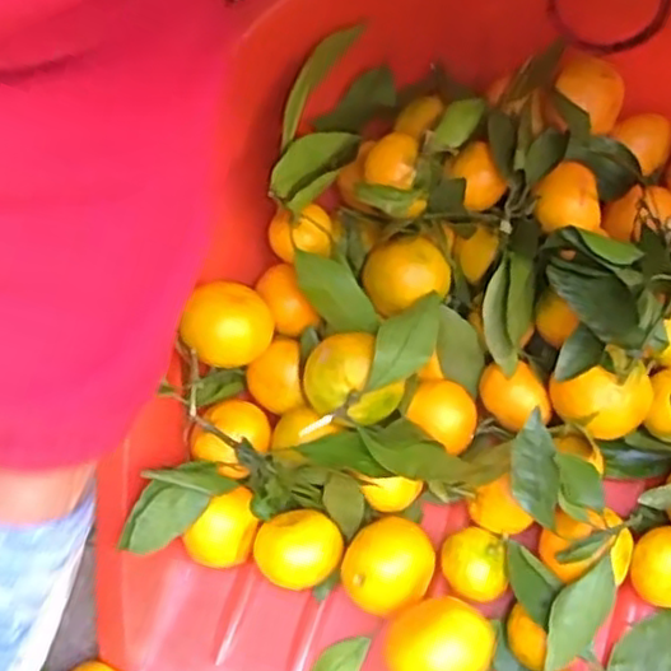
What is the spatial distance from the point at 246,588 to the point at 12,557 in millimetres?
188

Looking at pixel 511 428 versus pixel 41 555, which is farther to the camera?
pixel 511 428

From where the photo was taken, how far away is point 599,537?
1.539ft

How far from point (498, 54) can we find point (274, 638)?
41.3 centimetres

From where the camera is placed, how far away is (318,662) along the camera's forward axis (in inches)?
20.26

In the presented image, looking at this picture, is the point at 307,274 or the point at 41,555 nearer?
the point at 41,555

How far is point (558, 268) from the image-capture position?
51.2cm

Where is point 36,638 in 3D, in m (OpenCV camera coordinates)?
(-0.138, 0.143, 0.404)

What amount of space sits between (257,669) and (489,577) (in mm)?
158

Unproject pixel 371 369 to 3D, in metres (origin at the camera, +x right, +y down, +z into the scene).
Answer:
(0.023, 0.021, 0.497)

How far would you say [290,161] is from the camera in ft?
1.758

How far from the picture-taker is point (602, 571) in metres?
0.465

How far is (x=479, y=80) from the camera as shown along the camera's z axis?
581 millimetres

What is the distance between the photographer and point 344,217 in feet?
1.863

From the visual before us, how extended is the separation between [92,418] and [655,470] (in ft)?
1.170

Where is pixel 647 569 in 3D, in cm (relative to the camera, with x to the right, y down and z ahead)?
(19.1, 14.3, 48.1)

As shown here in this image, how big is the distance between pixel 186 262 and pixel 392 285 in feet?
0.658

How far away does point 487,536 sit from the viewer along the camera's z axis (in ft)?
1.642

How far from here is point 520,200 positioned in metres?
0.509

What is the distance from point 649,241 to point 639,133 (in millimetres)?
86
